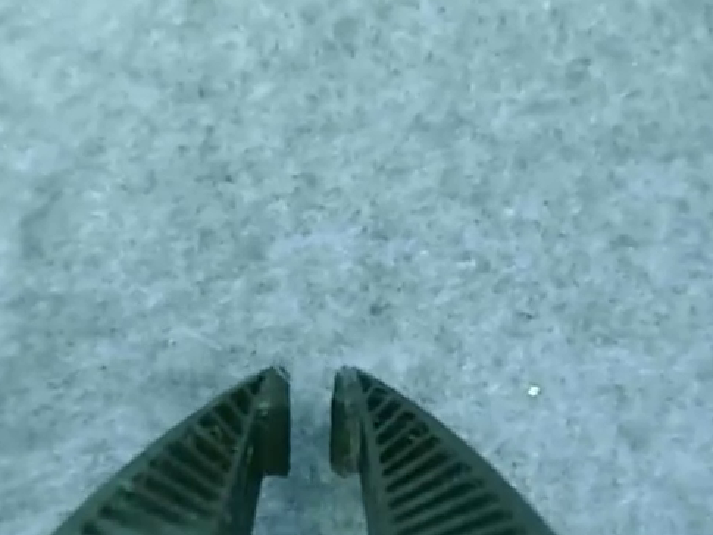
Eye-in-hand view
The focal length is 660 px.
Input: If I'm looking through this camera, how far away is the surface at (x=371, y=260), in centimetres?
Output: 12.5 cm
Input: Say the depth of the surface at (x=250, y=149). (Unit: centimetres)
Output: 12.6 cm
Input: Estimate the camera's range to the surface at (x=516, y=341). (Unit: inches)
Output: 4.9 in
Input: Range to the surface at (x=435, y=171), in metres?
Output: 0.128 m
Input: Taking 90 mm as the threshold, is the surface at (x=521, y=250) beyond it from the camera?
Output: yes
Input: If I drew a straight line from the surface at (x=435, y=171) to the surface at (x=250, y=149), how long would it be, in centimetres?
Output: 3.6 cm
